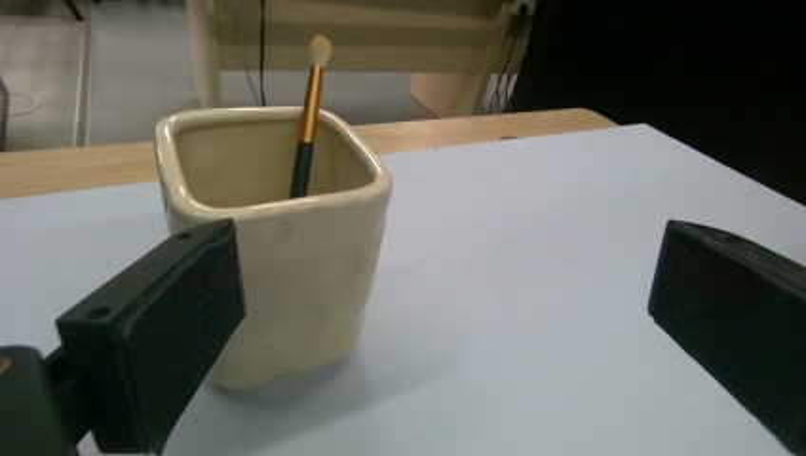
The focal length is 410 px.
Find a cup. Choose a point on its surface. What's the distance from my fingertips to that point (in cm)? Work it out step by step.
Where the fingertips would meet: pixel (438, 255), depth ~ 11.4 cm
Cup: pixel (312, 236), depth ~ 14.9 cm
Ahead = object depth - fingertip depth = 14.9 - 11.4 = 3.5 cm
Right of the fingertips ~ -4.2 cm
Down from the fingertips ~ -0.4 cm
Total distance = sqrt(ahead**2 + right**2 + down**2) = sqrt(3.5**2 + (-4.2)**2 + (-0.4)**2) = 5.5 cm
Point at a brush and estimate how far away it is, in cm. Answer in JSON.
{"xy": [320, 44], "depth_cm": 21.7}
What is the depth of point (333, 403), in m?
0.20
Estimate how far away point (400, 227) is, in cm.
32.4
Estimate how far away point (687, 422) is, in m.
0.23
